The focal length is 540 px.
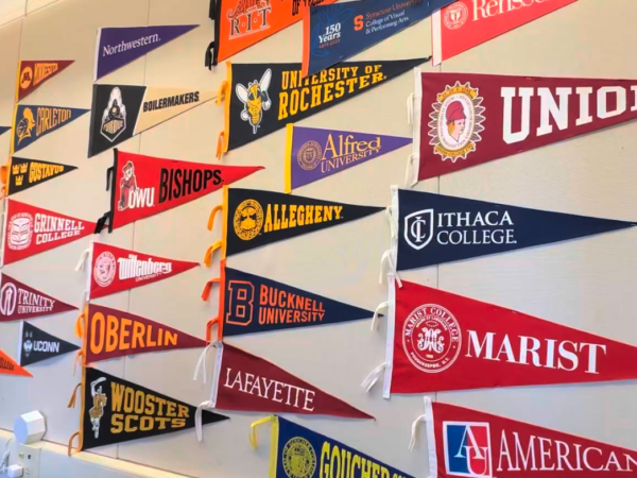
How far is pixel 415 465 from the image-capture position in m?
1.17

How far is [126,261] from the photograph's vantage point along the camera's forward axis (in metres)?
1.66

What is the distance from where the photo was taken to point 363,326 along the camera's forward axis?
1.26 metres

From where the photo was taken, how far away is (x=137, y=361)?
5.27 feet

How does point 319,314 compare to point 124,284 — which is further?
point 124,284

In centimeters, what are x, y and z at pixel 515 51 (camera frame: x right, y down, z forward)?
(42, -40, 114)

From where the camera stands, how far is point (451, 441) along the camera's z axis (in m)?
1.14

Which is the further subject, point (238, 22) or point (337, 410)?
point (238, 22)

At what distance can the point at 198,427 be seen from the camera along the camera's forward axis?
1.46 meters

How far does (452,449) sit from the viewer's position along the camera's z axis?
3.72 ft

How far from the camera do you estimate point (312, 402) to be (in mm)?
1310

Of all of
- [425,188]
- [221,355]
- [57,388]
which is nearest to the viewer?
[425,188]

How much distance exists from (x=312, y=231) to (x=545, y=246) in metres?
0.55

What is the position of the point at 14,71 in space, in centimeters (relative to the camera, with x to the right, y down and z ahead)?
(-115, -63, 208)

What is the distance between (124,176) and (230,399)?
2.54 feet

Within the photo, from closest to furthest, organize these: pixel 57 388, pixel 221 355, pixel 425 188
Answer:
1. pixel 425 188
2. pixel 221 355
3. pixel 57 388

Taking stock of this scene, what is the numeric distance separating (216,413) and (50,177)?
1.05 m

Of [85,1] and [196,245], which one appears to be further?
[85,1]

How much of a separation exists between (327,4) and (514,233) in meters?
0.75

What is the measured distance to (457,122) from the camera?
1.19 meters

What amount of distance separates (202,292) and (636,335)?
3.46ft

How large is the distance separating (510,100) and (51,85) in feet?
5.28

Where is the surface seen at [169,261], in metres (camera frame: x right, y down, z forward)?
(-0.43, 0.07, 1.58)
